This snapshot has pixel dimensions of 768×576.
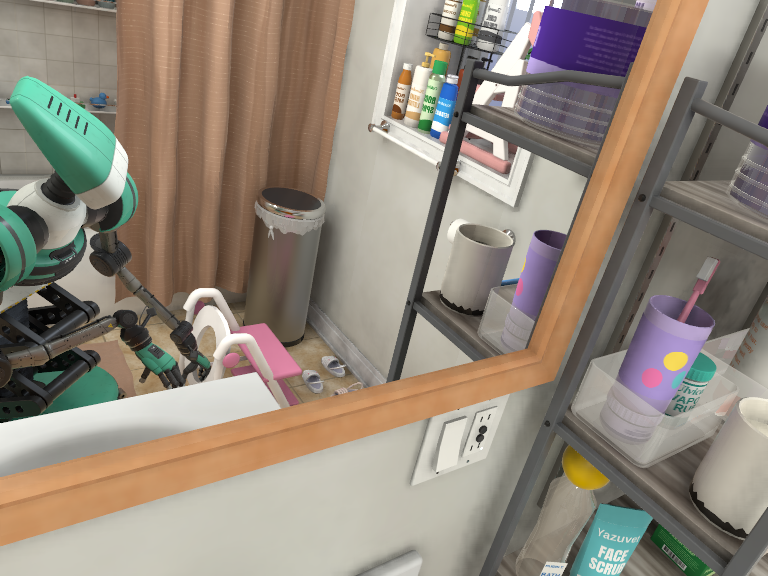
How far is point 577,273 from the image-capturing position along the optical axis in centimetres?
63.2

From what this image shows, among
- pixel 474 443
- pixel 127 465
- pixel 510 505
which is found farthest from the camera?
pixel 510 505

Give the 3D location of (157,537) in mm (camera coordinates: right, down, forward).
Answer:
(-190, 210, 503)

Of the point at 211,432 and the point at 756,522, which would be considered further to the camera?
the point at 756,522

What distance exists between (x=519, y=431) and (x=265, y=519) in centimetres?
35.5

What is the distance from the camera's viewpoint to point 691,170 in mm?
677

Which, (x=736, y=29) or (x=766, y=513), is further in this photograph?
(x=736, y=29)

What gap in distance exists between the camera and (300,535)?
617mm

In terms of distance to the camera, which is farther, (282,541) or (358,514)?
(358,514)

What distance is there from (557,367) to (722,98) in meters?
0.340

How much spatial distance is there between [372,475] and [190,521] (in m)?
0.196

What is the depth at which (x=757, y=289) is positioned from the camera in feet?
3.289

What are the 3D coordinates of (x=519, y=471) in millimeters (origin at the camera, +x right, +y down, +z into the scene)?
(189, 256, 835)

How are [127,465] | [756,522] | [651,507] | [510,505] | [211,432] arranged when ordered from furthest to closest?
[510,505], [651,507], [756,522], [211,432], [127,465]

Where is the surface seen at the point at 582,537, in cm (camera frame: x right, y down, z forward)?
(31.0, 38.9, 93.4)

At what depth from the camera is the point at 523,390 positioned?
0.728 metres

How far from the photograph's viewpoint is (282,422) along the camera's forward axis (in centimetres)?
49.5

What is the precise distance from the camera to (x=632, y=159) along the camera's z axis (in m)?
0.578

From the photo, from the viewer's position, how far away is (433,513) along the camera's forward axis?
755 millimetres

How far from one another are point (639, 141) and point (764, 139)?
10.4 centimetres

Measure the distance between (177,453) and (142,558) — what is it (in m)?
0.131

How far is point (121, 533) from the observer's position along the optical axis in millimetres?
479

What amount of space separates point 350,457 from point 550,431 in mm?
263
